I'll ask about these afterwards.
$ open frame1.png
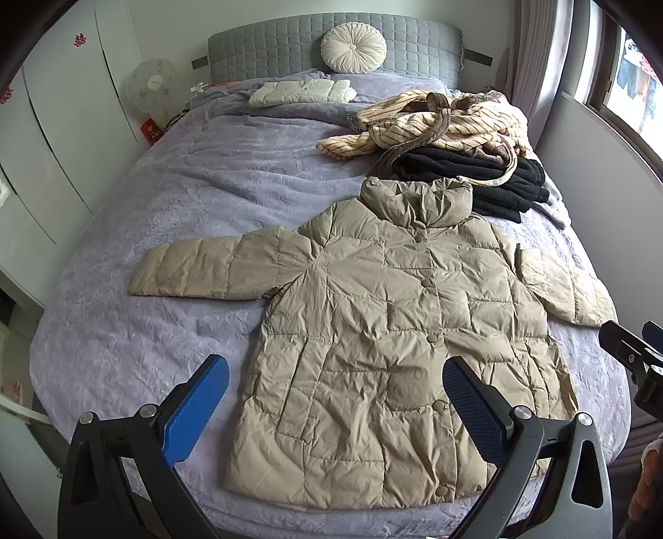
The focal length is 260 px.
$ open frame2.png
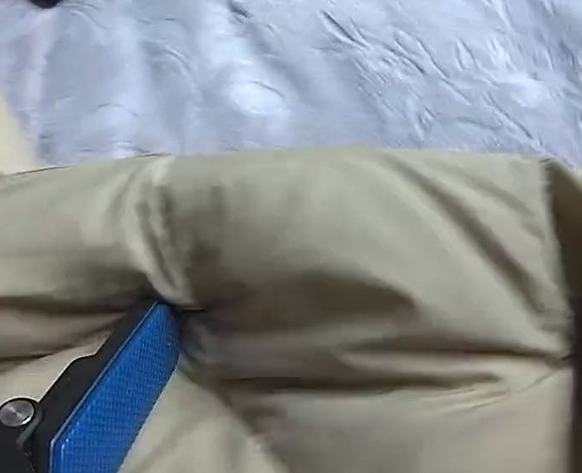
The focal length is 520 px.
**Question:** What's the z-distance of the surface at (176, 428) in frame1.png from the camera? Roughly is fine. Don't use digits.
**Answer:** Six centimetres.

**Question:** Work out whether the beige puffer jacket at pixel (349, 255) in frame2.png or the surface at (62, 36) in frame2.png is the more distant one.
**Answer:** The surface at (62, 36) in frame2.png.

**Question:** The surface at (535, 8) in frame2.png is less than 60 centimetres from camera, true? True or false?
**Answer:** True.

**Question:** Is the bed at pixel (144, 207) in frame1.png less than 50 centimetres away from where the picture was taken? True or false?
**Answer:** False.

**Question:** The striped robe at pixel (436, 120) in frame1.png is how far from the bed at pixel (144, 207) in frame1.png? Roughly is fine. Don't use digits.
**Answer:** Ninety-five centimetres.

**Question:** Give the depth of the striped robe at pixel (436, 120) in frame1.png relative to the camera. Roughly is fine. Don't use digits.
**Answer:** Fifty-four centimetres.

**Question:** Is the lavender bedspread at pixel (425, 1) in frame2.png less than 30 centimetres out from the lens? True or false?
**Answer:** True.

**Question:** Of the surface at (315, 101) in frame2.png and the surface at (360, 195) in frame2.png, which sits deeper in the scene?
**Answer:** The surface at (315, 101) in frame2.png.

